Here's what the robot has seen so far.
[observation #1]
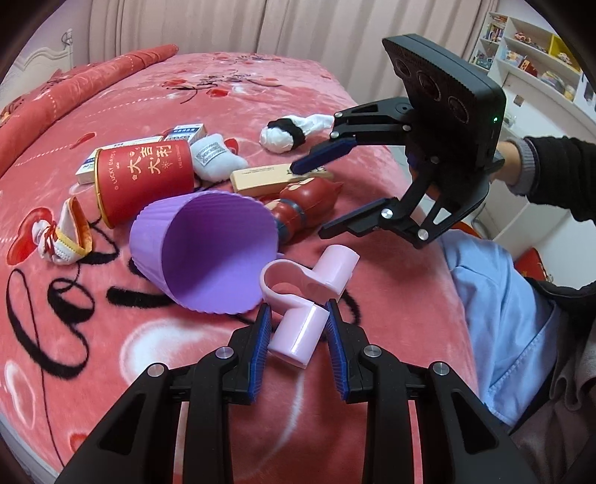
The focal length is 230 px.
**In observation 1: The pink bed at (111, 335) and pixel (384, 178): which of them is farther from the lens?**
pixel (384, 178)

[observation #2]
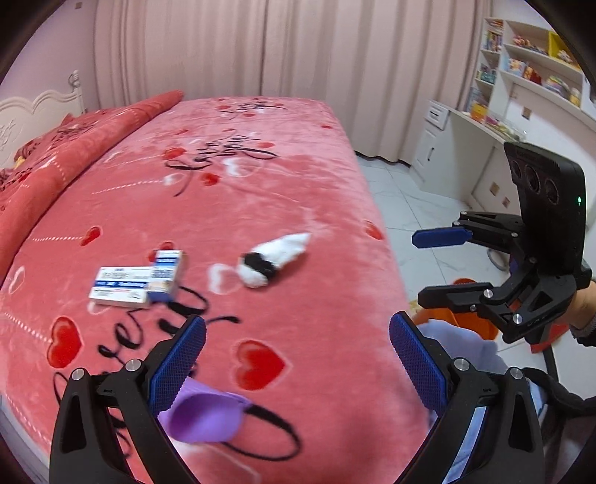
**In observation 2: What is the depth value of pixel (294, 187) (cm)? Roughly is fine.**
45 centimeters

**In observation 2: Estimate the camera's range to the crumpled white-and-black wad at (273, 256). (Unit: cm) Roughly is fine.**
27 centimeters

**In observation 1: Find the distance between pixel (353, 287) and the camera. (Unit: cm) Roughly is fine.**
16 centimeters

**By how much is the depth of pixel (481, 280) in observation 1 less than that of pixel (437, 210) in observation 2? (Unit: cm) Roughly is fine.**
121 centimeters

